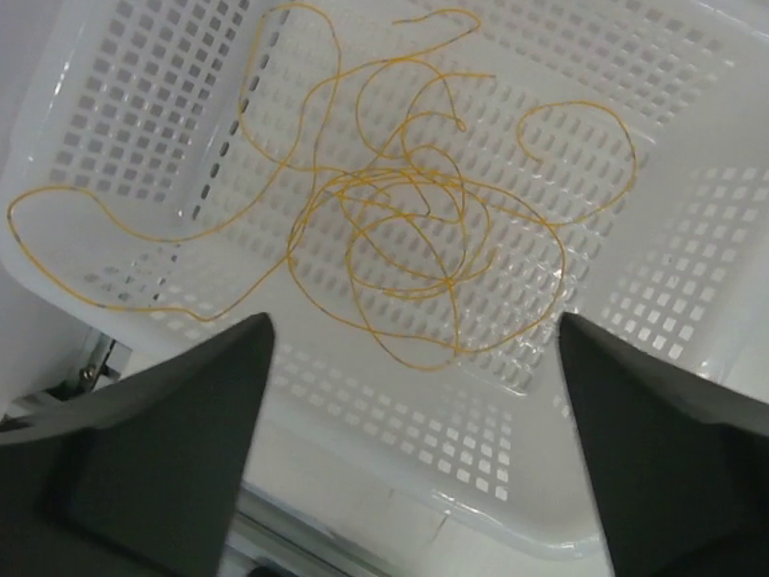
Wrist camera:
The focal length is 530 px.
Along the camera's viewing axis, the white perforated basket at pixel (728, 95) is 25.8 cm out.
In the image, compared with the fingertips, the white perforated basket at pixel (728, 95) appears higher.
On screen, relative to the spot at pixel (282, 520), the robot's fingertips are higher.
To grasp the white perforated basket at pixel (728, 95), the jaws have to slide right.
